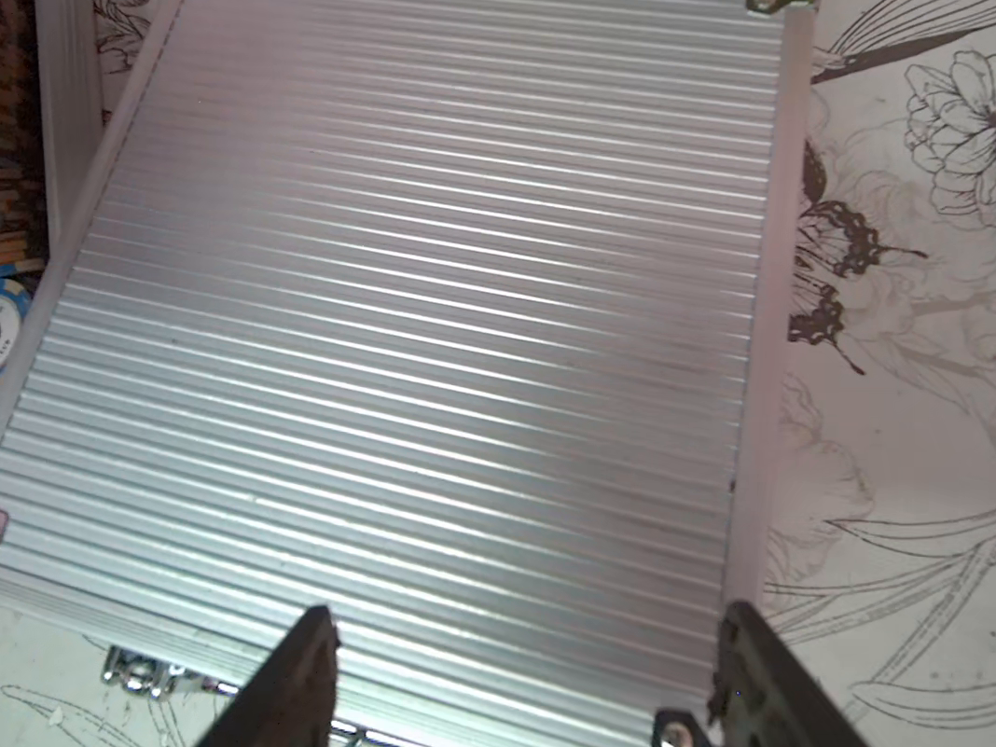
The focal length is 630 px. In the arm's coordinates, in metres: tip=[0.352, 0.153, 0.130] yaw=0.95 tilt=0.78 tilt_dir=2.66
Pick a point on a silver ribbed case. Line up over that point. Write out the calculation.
Silver ribbed case: at (394, 375)
Going straight down, the gripper lands at: (563, 591)
Gap right in the image ≈ -0.045 m
Gap up in the image ≈ 0.050 m
Image right, in the arm's axes = (cos(yaw), sin(yaw)) = (cos(0.95), sin(0.95)) = (0.582, 0.813)
Image up, in the arm's axes = (-sin(yaw), cos(yaw)) = (-0.813, 0.582)
Move = gap right × image right + gap up × image up = -0.045 × (0.582, 0.813) + 0.050 × (-0.813, 0.582) = (-0.067, -0.007) m
New position = tip + move = (0.352, 0.153) + (-0.067, -0.007) = (0.285, 0.146) m
Length of the move = √((-0.067)² + (-0.007)²) = 0.067 m
Lined up before the move (within 0.02 m)? 0.067 ≥ 0.02, so no
